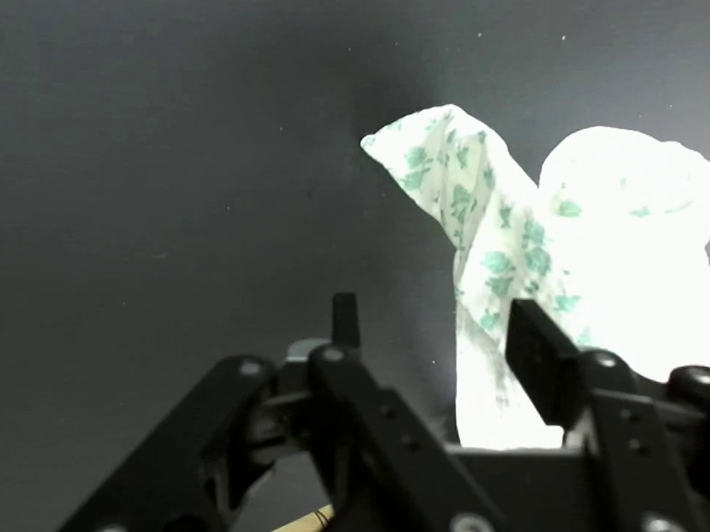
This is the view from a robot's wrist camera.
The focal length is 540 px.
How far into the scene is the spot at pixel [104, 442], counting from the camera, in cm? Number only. 49.3
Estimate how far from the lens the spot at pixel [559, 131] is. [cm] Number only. 39.2
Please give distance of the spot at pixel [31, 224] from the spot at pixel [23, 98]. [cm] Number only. 8.8
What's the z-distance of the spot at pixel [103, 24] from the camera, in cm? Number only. 30.3
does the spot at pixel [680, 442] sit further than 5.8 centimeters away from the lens Yes.
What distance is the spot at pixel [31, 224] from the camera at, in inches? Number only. 14.3
